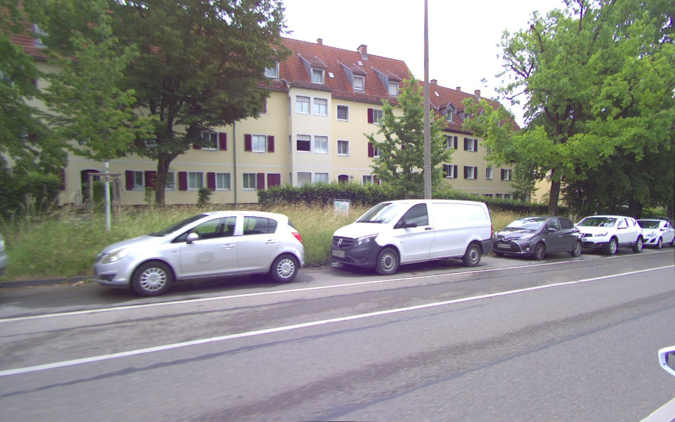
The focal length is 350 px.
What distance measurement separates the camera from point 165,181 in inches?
809

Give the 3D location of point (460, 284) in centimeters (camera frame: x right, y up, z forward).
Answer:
(253, -144, 729)

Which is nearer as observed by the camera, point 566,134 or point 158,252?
point 158,252

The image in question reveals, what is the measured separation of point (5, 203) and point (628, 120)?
3048cm

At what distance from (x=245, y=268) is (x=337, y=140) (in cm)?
2726

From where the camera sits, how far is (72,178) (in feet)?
71.7

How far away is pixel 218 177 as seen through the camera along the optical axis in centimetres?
2620

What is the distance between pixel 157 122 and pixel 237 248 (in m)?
11.7

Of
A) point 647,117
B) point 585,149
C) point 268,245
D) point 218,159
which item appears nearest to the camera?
point 268,245

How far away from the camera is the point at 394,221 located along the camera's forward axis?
8732 millimetres

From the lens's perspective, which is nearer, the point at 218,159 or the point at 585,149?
the point at 585,149

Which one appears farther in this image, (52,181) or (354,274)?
(52,181)

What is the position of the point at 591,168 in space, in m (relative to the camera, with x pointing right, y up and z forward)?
(17.19, 2.92, 23.64)

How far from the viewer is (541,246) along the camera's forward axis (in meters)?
12.4

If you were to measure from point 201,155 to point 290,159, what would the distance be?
6477 mm

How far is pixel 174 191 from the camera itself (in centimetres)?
2447

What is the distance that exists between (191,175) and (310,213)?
664 inches

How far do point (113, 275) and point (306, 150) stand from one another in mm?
22514

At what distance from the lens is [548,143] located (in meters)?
20.3

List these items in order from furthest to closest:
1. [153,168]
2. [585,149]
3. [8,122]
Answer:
[153,168], [585,149], [8,122]

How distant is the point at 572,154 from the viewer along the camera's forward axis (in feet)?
66.3

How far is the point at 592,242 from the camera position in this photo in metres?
14.4

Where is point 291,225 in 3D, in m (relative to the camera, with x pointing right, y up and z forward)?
(-1.10, -0.27, 7.78)
